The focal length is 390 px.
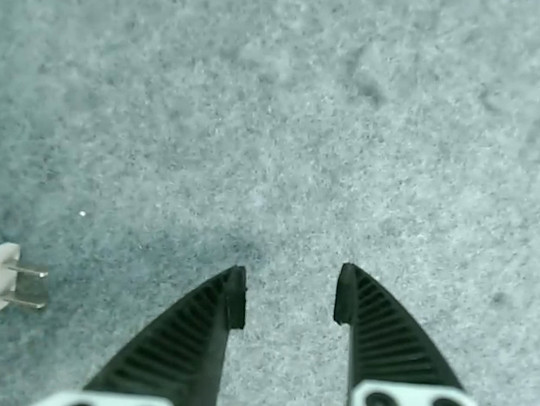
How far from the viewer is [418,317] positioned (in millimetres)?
166

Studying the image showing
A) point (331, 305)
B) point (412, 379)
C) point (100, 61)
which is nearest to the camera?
point (412, 379)

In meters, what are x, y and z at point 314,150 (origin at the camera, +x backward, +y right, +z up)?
(-0.153, 0.017, 0.021)

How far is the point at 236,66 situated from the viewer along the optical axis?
0.146m

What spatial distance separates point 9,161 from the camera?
5.54 inches

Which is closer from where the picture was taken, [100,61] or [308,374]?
[100,61]

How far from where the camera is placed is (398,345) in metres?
0.091

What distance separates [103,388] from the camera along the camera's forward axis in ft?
0.250

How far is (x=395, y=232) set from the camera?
6.30 inches

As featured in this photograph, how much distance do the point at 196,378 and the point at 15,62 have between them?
12.4 cm

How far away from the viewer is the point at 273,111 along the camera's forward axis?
149 mm

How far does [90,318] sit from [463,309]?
0.153m

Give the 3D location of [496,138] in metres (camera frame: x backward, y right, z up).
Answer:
(-0.160, 0.094, 0.027)

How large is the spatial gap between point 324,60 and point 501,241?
4.22 inches

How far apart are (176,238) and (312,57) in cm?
8.7

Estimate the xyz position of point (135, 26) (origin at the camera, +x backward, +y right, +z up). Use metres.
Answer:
(-0.140, -0.048, 0.063)

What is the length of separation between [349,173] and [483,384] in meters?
0.114

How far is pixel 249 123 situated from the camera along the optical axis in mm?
149

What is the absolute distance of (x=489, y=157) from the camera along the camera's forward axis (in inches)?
6.32

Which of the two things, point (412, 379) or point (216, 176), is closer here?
point (412, 379)

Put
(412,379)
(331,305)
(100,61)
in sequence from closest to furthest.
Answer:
(412,379), (100,61), (331,305)

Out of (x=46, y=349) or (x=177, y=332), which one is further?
(x=46, y=349)

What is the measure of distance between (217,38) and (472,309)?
153mm
